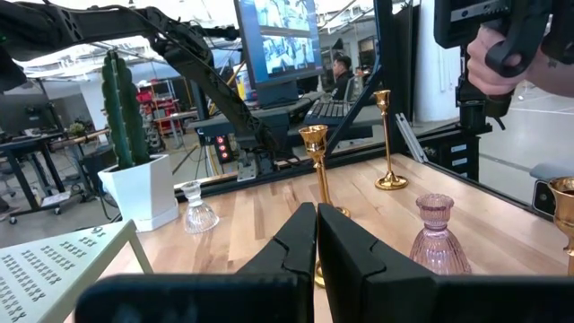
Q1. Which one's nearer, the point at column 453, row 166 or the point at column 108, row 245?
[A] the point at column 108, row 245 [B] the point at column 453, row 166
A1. [A] the point at column 108, row 245

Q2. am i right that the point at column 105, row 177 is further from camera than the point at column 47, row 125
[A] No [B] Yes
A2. [A] No

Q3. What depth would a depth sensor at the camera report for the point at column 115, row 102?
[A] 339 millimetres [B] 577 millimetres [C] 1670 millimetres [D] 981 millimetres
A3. [B] 577 millimetres

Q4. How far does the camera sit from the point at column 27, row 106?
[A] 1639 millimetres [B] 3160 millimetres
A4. [B] 3160 millimetres

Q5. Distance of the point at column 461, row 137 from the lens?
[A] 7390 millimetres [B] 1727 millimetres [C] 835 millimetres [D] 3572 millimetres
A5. [C] 835 millimetres

